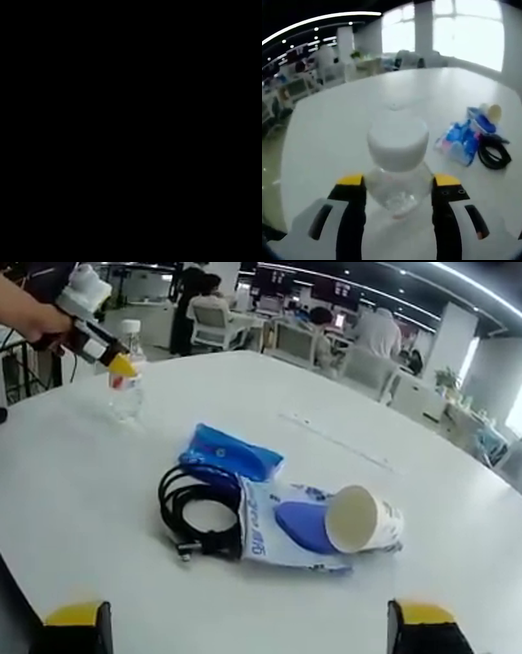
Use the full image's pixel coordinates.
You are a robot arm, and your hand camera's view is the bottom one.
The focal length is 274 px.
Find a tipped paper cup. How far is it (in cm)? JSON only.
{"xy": [360, 519], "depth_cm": 26.5}
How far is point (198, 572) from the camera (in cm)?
25.0
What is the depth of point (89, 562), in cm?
22.5
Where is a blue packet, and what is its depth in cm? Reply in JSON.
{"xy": [232, 456], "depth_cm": 38.2}
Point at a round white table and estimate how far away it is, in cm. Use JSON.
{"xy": [257, 623], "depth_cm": 22.0}
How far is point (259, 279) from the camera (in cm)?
291.6
